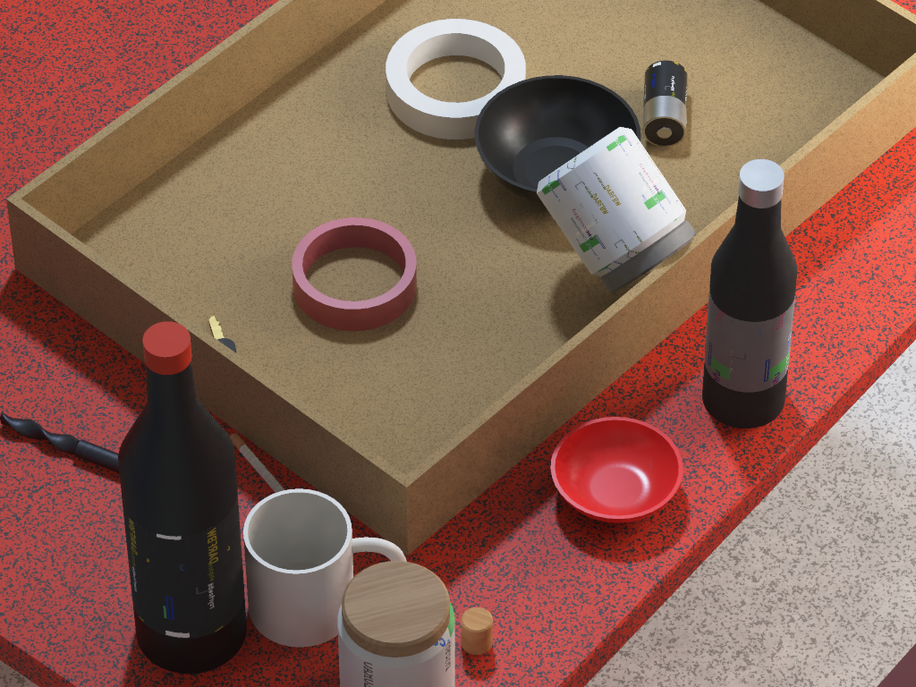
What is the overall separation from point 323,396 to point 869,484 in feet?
2.974

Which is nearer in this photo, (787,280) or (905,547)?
(787,280)

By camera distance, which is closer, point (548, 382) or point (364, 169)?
point (548, 382)

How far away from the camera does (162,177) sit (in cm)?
297.3

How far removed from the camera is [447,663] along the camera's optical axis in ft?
8.530

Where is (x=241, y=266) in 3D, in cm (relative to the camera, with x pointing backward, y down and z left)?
(-291.2, -5.7, 16.1)

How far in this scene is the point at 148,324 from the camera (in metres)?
2.814

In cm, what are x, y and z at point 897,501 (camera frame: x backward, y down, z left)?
(-358.3, 14.4, -40.1)

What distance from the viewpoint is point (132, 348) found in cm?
285.3

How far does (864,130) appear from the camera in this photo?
294.3 cm

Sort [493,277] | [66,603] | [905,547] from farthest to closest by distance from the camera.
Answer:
[905,547]
[493,277]
[66,603]

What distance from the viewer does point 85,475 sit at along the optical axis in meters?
2.784

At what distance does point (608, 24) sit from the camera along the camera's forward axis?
3.082 m

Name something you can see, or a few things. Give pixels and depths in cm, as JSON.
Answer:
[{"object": "cylinder", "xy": [477, 631], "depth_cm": 265.8}, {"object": "bowl", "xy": [546, 128], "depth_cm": 299.4}]

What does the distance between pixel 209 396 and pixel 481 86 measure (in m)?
0.382

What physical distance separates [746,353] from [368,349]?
288mm

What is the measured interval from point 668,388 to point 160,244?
15.71 inches

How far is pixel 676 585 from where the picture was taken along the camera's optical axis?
9.012 feet
